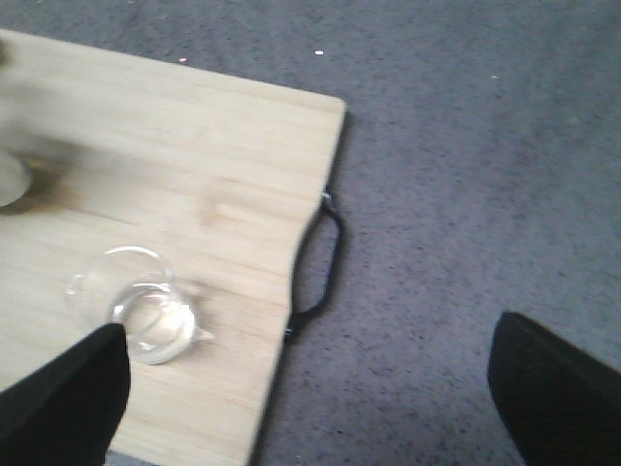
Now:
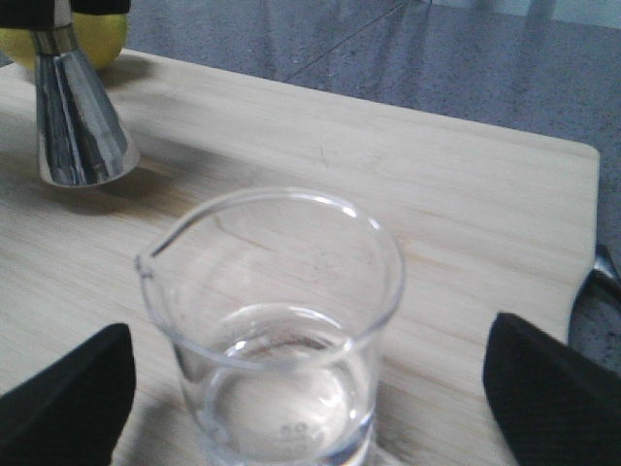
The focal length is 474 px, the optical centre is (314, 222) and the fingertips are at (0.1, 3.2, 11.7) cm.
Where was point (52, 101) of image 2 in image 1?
out of view
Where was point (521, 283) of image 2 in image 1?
[278, 225]
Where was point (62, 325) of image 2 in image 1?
[31, 295]
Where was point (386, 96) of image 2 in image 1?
[210, 42]
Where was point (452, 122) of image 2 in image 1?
[250, 86]
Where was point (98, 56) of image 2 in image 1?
out of view
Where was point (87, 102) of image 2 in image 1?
out of view
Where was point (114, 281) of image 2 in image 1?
[48, 262]
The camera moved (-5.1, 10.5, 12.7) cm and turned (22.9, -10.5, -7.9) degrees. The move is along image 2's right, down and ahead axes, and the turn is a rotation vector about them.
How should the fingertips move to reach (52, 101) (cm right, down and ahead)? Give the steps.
Match in image 1: out of view, so can't triangulate
Depth ≈ 17.9 cm
Right of the camera = (x − centre x) × depth / focal length = (52 − 314) × 17.9 / 474 = -9.9 cm
Down from the camera = (y − centre y) × depth / focal length = (101 − 222) × 17.9 / 474 = -4.6 cm
Offset = (right, down, depth) − fingertips = (-9.9, -4.6, 17.9) − (0.1, 3.2, 11.7) = (-10.0, -7.8, 6.2) cm
Between the fingers? no
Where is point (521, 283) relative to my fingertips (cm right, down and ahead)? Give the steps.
Match in image 1: (278, 225)
Lens distortion: small
With the camera's turn undone = (278, 225) rotated by (-22.9, 10.5, 7.9) degrees = (353, 427)
Parallax in x = 353 − 521 = -168 px
Pixels from centre = 353 − 314 = 39 px
Depth = (focal length × move right − pixels from centre × move ahead) / parallax = (474 × (-5.1) − 39 × 12.7) / (-168) = (-2417.4 − 495.3) / (-168) = -2912.7 / (-168) = 17.3 cm
Right of the camera = (x − centre x) × depth / focal length = (521 − 314) × 17.3 / 474 = 7.6 cm
Down from the camera = (y − centre y) × depth / focal length = (283 − 222) × 17.3 / 474 = 2.2 cm
Offset = (right, down, depth) − fingertips = (7.6, 2.2, 17.3) − (0.1, 3.2, 11.7) = (7.5, -1.0, 5.6) cm
Between the fingers? no
